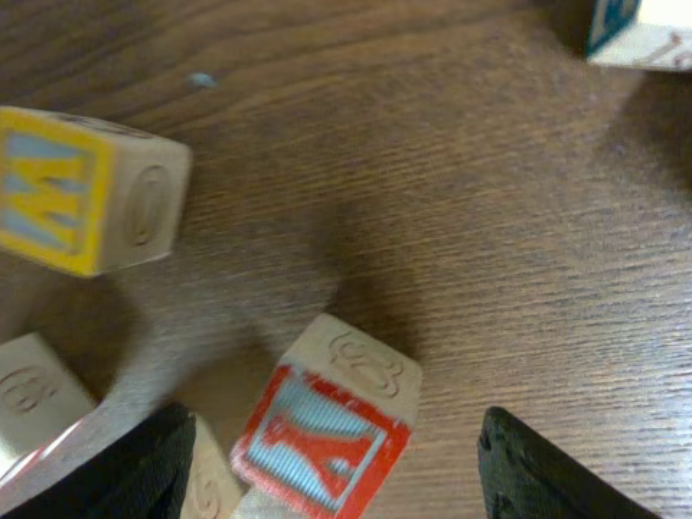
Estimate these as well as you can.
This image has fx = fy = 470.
<question>what is distance of the surface at (140, 469) to the camera
Measure in mm. Use a full sentence.</question>
<answer>The photo places the surface at (140, 469) at a depth of 71 millimetres.</answer>
<question>distance camera the surface at (508, 98)
Measure in mm. Use a full sentence.</question>
<answer>From where the picture was taken, the surface at (508, 98) is about 108 millimetres away.</answer>
<question>In this picture, how far from the camera is the surface at (387, 395) (mm)? Use a full sentence.</question>
<answer>The distance between the lens and the surface at (387, 395) is 96 millimetres.</answer>
<question>What is the depth value of the surface at (436, 35) (mm)? Use a full sentence.</question>
<answer>Seen from the camera, the surface at (436, 35) lies at a depth of 109 millimetres.</answer>
<question>Say the depth of the surface at (281, 319). Measure in mm. Use a full sentence.</question>
<answer>From where the picture was taken, the surface at (281, 319) is about 128 millimetres away.</answer>
<question>Length of the straight line joining the surface at (56, 92) and the surface at (508, 98) (mm)? Use a full sentence.</question>
<answer>The real-world distance between the surface at (56, 92) and the surface at (508, 98) is approximately 123 millimetres.</answer>
